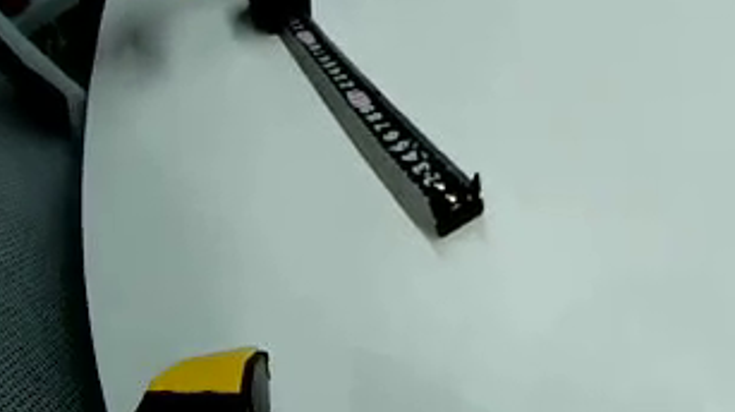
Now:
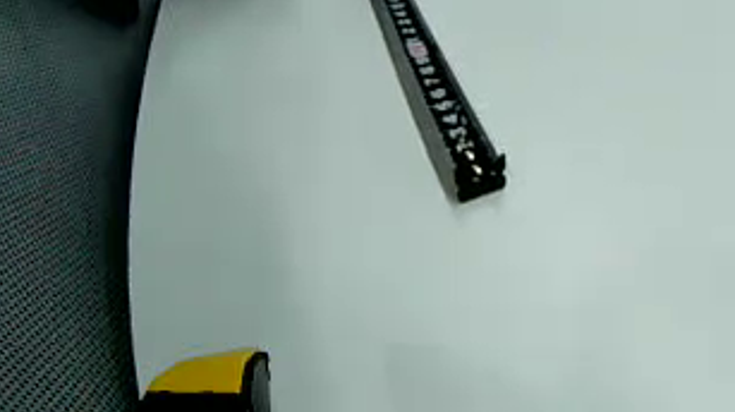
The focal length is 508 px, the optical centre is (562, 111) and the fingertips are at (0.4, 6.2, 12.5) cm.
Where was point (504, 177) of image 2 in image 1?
[481, 201]
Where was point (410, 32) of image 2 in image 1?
[348, 85]
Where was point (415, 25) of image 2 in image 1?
[352, 78]
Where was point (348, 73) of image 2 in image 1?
[291, 132]
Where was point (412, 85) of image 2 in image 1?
[362, 133]
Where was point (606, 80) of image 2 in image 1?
[554, 96]
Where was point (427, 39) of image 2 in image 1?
[367, 88]
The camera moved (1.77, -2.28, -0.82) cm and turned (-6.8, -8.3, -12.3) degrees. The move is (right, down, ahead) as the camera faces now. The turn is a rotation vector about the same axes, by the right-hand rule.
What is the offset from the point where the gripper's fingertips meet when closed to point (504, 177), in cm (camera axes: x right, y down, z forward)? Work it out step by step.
In image 1: (481, 201)
Lens distortion: small
Corrected for the turn = (481, 201) rotated by (6.8, 8.3, 12.3) degrees = (545, 128)
Shift in y = 128 - 177 = -49 px
Pixels from centre = 128 - 111 = 17 px
Depth = (focal length * move down - pixels from centre * move ahead) / shift = (508 * (-2.28) - 17 * (-0.82)) / (-49) = (-1158.24 - (-13.94)) / (-49) = -1144.3 / (-49) = 23.4 cm
Right of the camera = (x - centre x) * depth / focal length = (504 - 562) * 23.4 / 508 = -2.7 cm
Down from the camera = (y - centre y) * depth / focal length = (177 - 111) * 23.4 / 508 = 3.0 cm
Offset = (right, down, depth) - fingertips = (-2.7, 3.0, 23.4) - (0.4, 6.2, 12.5) = (-3.1, -3.2, 10.9) cm
Between the fingers? no
